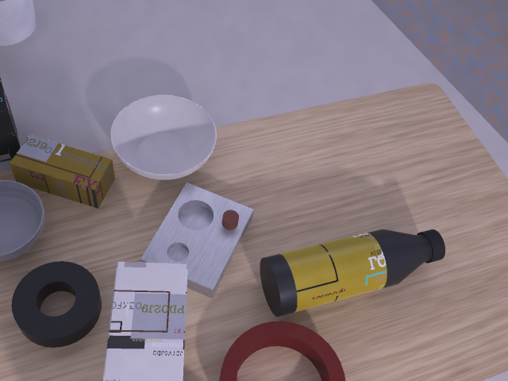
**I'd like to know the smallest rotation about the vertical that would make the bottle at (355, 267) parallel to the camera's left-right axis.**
About 18°

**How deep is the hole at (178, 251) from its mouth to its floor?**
About 0.7 cm

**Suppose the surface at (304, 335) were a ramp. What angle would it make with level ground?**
About 0°

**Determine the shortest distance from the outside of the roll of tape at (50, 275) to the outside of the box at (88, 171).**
About 7.0 cm

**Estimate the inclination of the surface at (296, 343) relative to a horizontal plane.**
About 89°

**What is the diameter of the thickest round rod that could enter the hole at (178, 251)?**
About 2.0 cm

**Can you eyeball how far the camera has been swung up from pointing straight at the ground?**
About 36°

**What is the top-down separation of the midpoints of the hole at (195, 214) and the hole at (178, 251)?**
About 4.4 cm

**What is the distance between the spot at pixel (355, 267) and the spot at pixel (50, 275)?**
About 26.4 cm

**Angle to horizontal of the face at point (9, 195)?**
About 56°

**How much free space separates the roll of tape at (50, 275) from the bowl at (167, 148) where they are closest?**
About 10.6 cm

